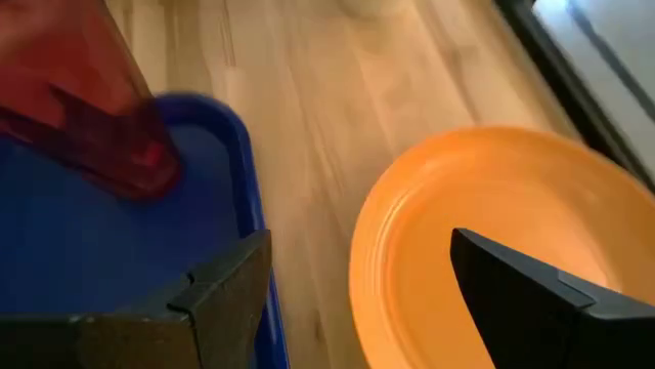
If I push the blue tray at column 78, row 232 from its left side, will it move toward the centre or away from the centre of the photo?
toward the centre

Suppose the robot wants the blue tray at column 78, row 232 dead centre in its view. Should it rotate the camera left or right?
left

